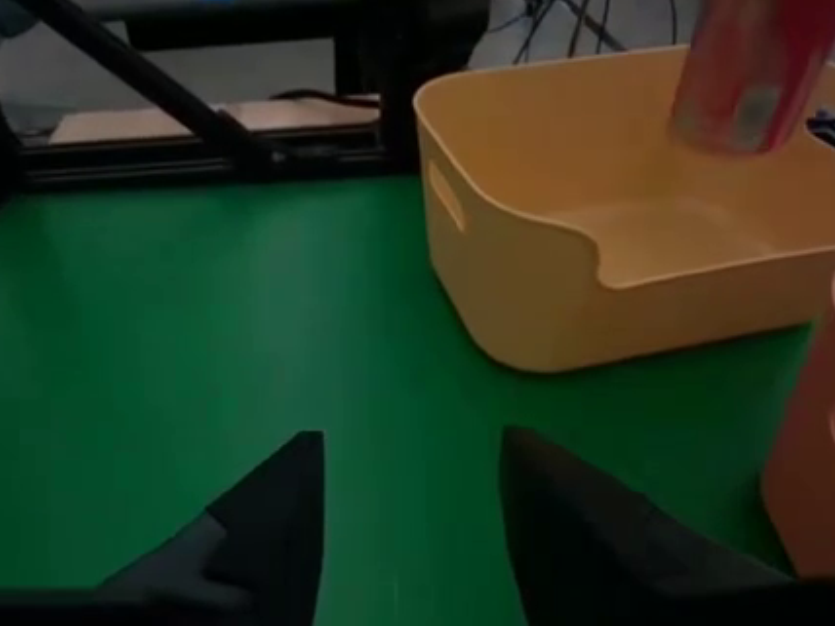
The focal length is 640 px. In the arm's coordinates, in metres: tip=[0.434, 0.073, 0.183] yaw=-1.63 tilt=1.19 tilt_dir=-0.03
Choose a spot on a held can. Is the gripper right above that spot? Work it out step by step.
Held can: pixel (750, 71)
Going straight down, the gripper lands: below the picture
Error right in the picture: about 0.207 m
Error up in the picture: about 0.280 m
Picture right, in the arm's axes = (cos(yaw), sin(yaw)) = (cos(-1.63), sin(-1.63)) = (-0.059, -0.998)
Picture up, in the arm's axes = (-sin(yaw), cos(yaw)) = (0.998, -0.059)
Move = error right * picture right + error up * picture up = 0.207 * (-0.059, -0.998) + 0.280 * (0.998, -0.059) = (0.267, -0.223) m
Goal = tip + move = (0.434, 0.073) + (0.267, -0.223) = (0.701, -0.150) m
Length of the move = sqrt(0.267^2 + (-0.223)^2) = 0.348 m
Lined up (within 0.02 m)? 0.348 >= 0.02, so no
